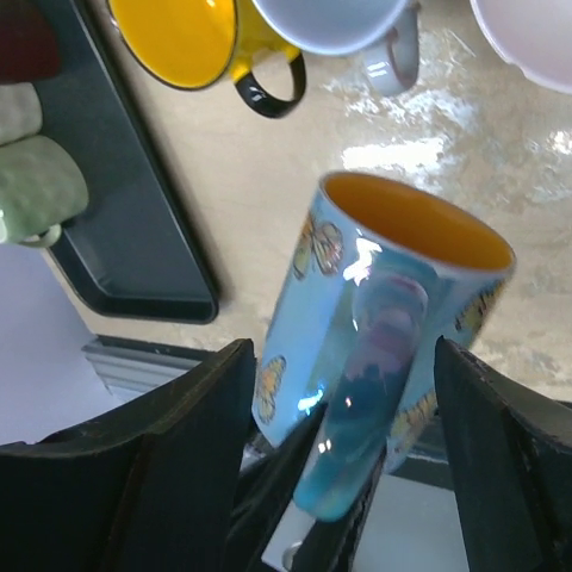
(1) Taking x to grow rightward, would the offset dx = x_centre - x_object for the iridescent blue butterfly-printed ceramic mug @ (395, 271) be negative or positive?
Solution: negative
(2) Using the usual image convention with the origin at the top-left corner, which has a smaller row index: the white cup @ (379, 29) or the iridescent blue butterfly-printed ceramic mug @ (395, 271)?
Solution: the white cup
(3) Which border of the image, right or left, is nearer to the iridescent blue butterfly-printed ceramic mug @ (395, 271)?
Solution: right
